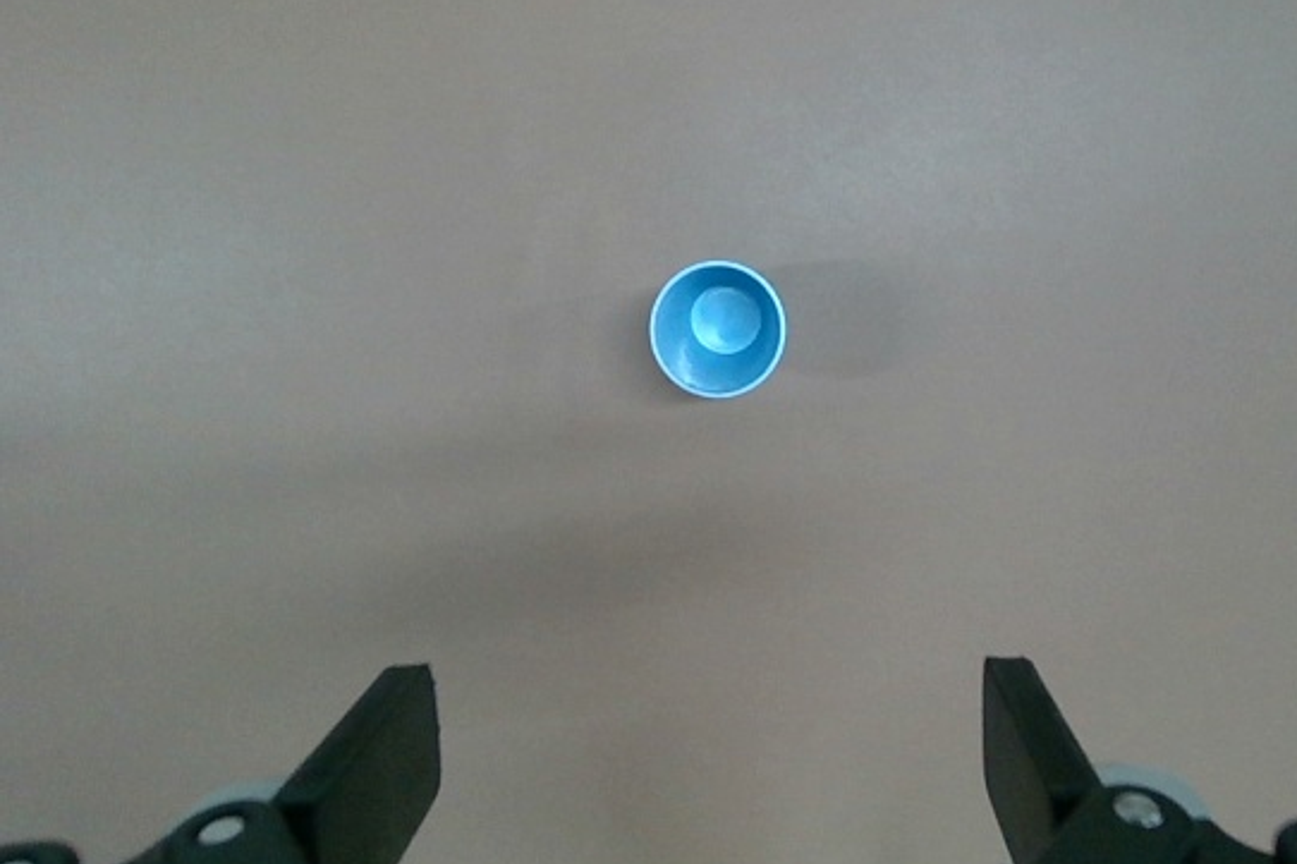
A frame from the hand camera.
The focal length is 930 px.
A gripper closing on the light-blue cup needs an opening of about 8.6 centimetres.
